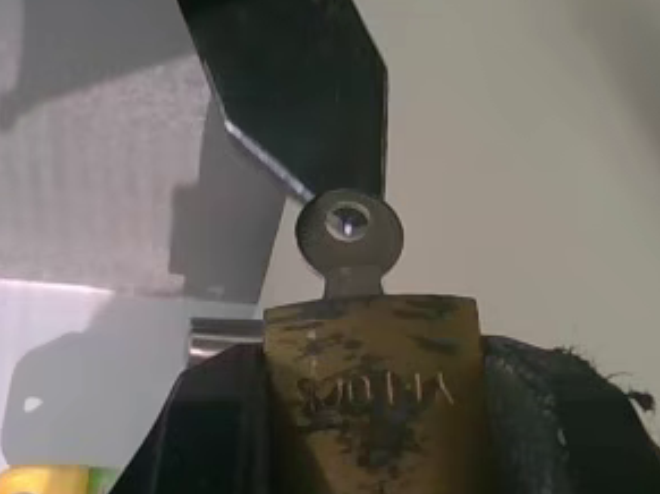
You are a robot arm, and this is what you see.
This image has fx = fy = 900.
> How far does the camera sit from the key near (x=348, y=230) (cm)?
11.3 centimeters
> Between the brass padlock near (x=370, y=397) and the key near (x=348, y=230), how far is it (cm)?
2.8 centimeters
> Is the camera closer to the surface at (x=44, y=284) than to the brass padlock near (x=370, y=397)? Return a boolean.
false
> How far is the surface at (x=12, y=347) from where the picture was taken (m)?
0.748 meters
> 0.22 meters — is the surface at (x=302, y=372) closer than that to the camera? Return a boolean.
true
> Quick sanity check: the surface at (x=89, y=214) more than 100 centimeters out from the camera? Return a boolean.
false
